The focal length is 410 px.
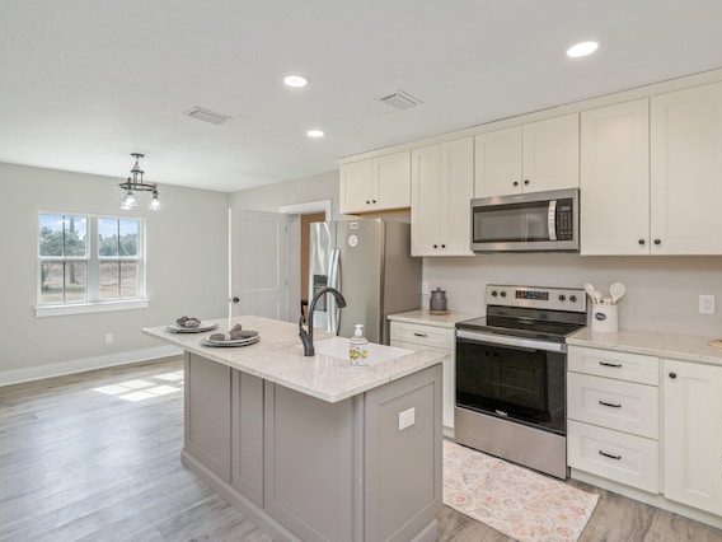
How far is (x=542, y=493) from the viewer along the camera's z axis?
2.50 metres

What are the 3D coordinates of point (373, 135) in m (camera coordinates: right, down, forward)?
(0.10, -1.12, 3.40)

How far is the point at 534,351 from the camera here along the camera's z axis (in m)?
2.70

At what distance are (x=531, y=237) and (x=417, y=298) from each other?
4.17 feet

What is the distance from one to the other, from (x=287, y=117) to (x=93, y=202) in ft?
11.3

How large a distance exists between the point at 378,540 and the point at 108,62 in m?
2.69

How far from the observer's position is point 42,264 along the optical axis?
4634 mm

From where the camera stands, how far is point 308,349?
81.1 inches

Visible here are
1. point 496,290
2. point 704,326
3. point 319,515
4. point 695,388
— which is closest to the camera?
point 319,515

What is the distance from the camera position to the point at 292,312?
539cm

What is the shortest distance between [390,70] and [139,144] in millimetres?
2550

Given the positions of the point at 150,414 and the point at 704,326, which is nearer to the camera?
the point at 704,326

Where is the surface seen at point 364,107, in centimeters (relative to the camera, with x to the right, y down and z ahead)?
(2, -110, 277)

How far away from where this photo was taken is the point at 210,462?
98.9 inches

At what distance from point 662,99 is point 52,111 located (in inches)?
155

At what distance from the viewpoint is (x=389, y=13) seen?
1727 mm

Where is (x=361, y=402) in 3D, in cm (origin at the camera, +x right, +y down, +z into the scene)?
(0, 55, 171)

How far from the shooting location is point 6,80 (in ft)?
7.50

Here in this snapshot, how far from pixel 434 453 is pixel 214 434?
133cm

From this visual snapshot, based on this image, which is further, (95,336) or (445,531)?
(95,336)

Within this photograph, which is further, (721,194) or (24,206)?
(24,206)

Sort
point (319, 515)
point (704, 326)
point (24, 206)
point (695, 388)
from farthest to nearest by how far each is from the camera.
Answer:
point (24, 206)
point (704, 326)
point (695, 388)
point (319, 515)

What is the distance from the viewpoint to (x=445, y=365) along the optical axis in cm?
321
